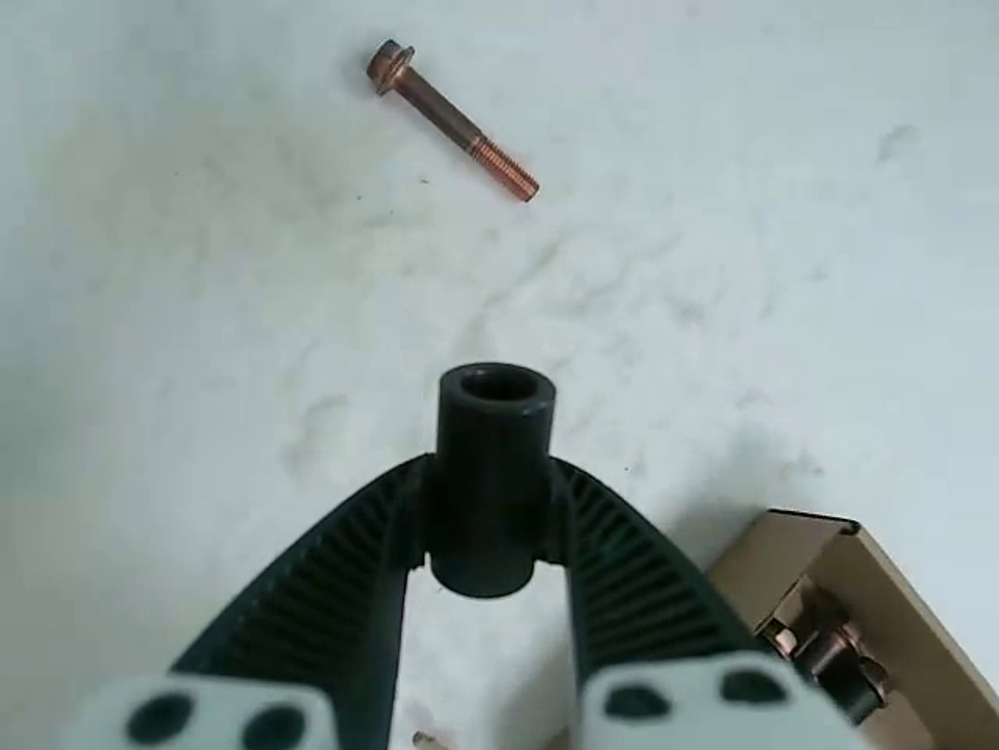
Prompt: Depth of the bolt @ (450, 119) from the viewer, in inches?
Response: Its depth is about 10.3 in.

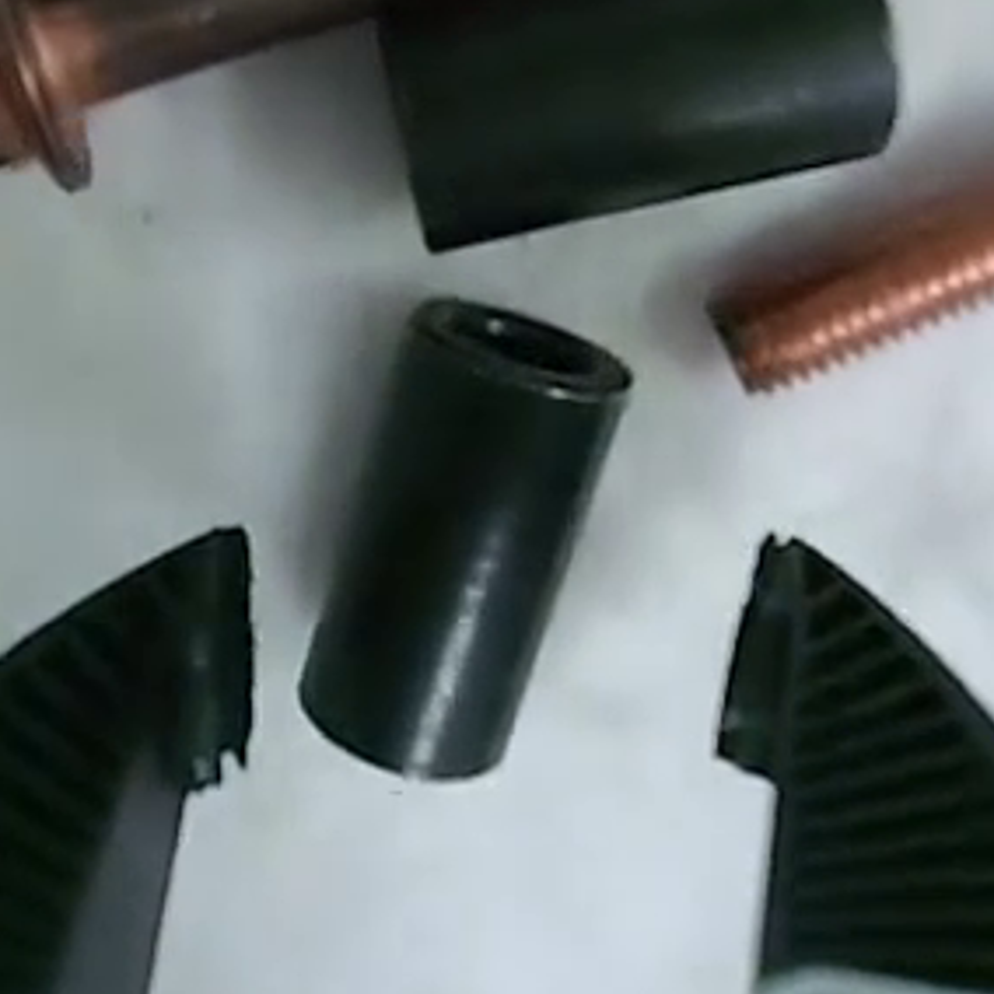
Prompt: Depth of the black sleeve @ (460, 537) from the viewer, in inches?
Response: Its depth is about 5.0 in.

